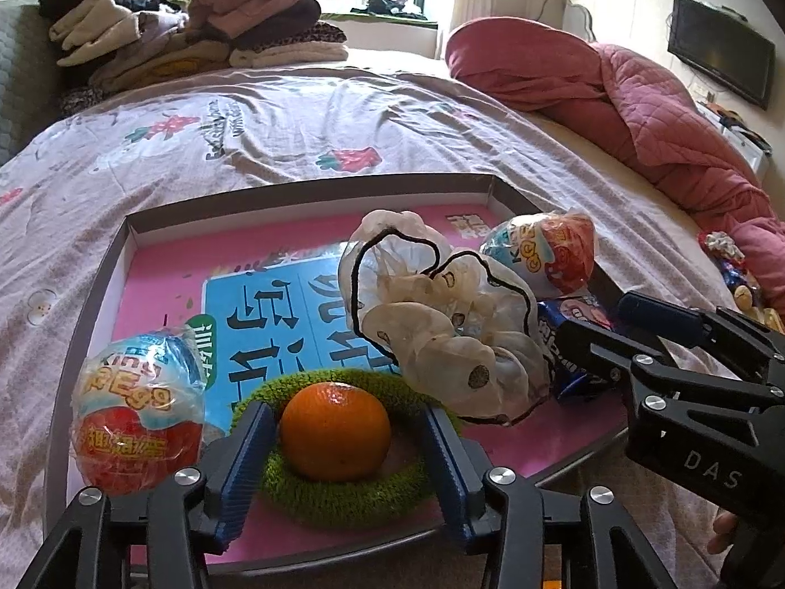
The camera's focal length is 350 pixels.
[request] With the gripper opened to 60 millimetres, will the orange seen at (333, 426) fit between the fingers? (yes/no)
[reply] yes
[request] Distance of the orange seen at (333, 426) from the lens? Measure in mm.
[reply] 108
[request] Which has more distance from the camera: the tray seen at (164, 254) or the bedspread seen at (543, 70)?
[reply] bedspread
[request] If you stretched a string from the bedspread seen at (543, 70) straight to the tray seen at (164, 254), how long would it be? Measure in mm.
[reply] 814
